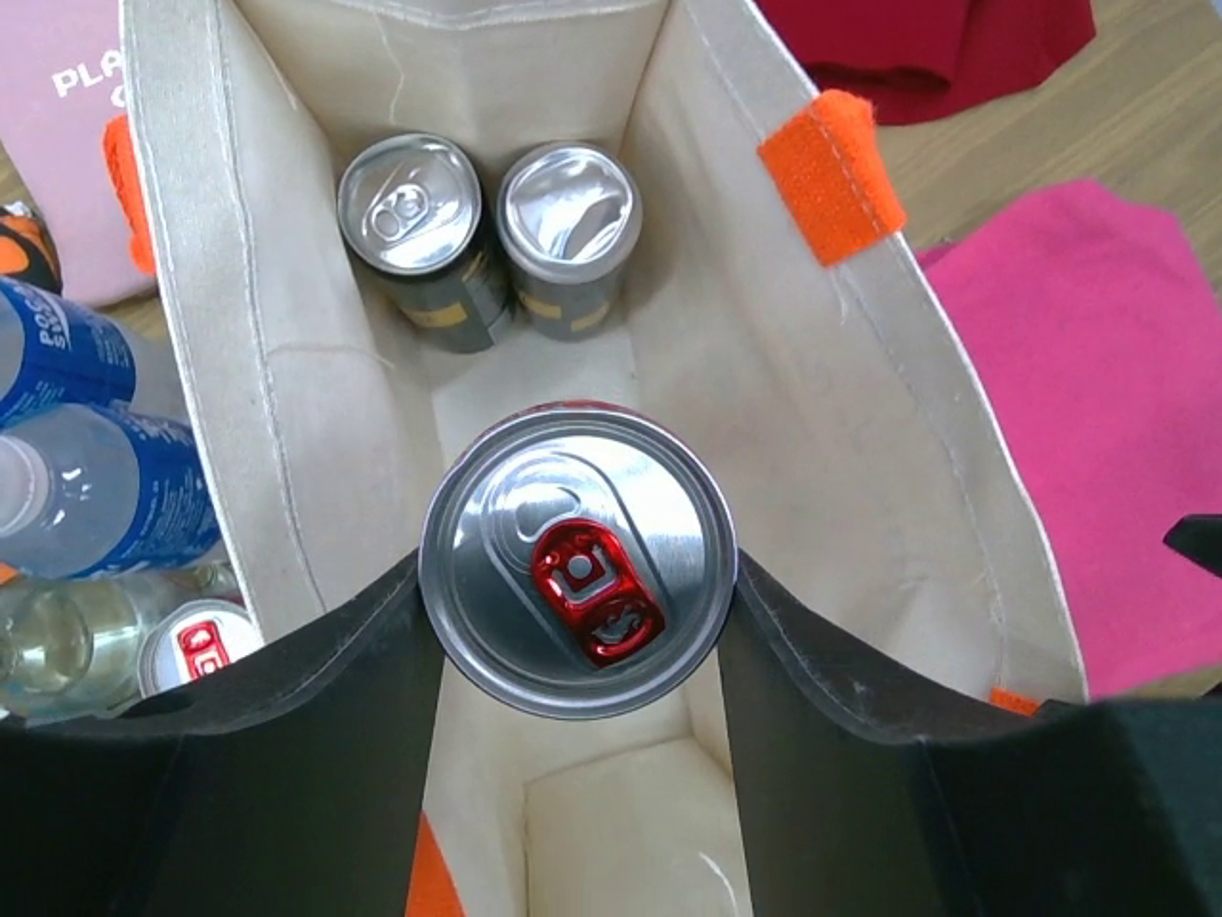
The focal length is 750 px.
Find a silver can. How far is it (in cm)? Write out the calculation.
Pixel: (579, 554)
Endpoints: (466, 674), (689, 451)
Size in the image = sqrt((689 - 466)^2 + (674 - 451)^2) = 315 px
Physical size ≈ 5.1 cm
Depth = focal length * physical size / size in the image = 750 * 5.1 / 315 = 12.1 cm
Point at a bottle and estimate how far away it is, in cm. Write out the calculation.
Pixel: (104, 491)
Endpoints: (109, 409), (109, 574)
Size in the image = 574 - 409 = 165 px
Physical size ≈ 5.7 cm
Depth = focal length * physical size / size in the image = 750 * 5.7 / 165 = 25.9 cm
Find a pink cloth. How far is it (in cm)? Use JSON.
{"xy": [1079, 300], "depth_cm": 42.6}
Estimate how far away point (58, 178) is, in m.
0.400
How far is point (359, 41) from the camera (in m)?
0.216
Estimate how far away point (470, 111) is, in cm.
26.2
